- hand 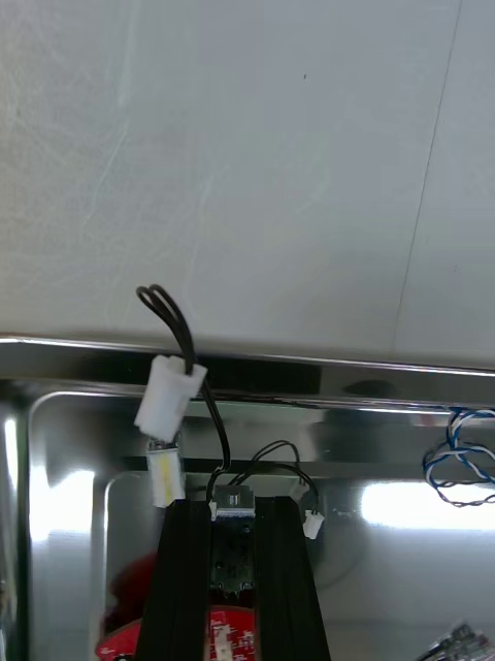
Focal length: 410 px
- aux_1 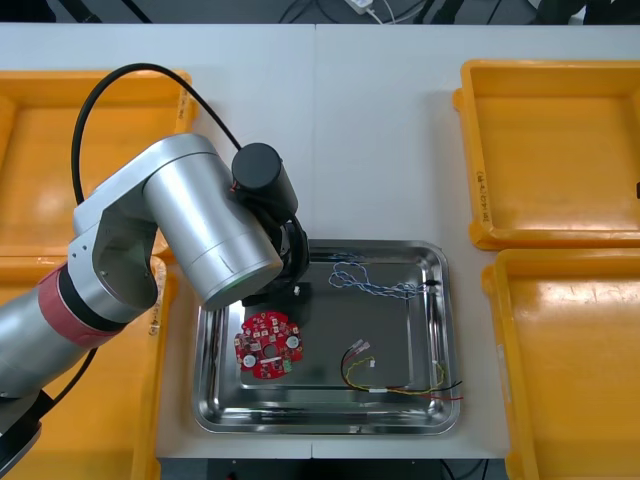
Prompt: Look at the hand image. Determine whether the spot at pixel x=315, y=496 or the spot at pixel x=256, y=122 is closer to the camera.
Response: Of the spot at pixel x=315, y=496 and the spot at pixel x=256, y=122, the shallower in depth is the spot at pixel x=256, y=122.

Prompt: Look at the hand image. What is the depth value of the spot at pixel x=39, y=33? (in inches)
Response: Looking through the camera, the spot at pixel x=39, y=33 is about 4.5 inches away.

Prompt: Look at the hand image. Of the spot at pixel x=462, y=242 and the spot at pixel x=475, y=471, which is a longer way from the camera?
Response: Out of the spot at pixel x=462, y=242 and the spot at pixel x=475, y=471, the one further from the camera is the spot at pixel x=475, y=471.

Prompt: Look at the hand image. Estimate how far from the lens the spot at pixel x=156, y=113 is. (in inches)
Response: From the look of it, the spot at pixel x=156, y=113 is 4.8 inches from the camera.

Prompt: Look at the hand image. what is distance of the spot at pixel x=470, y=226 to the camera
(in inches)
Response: The depth at the spot at pixel x=470, y=226 is 5.5 inches.

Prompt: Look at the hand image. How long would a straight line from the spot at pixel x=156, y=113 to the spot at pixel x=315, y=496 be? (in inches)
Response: The distance from the spot at pixel x=156, y=113 to the spot at pixel x=315, y=496 is 5.8 inches.

